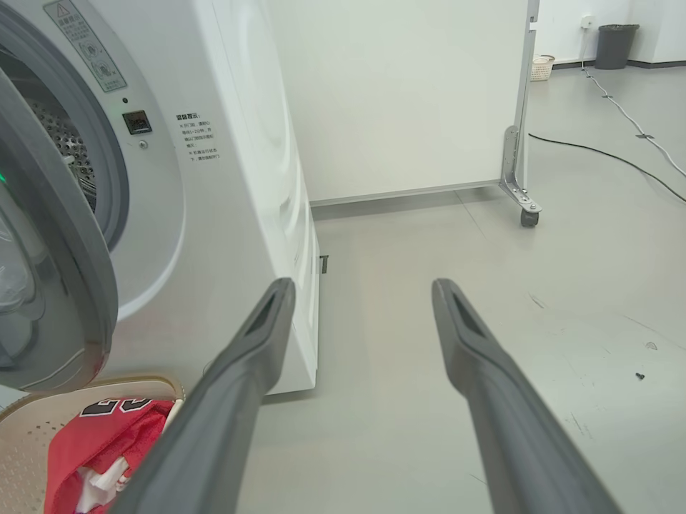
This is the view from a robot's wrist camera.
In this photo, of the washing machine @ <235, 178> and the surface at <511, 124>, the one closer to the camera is the washing machine @ <235, 178>.
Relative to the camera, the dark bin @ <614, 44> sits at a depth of 238.8 cm.
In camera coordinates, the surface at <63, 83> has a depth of 30.3 cm.
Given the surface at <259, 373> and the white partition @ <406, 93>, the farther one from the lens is the white partition @ <406, 93>.
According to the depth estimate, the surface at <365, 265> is 87.3 cm from the camera.
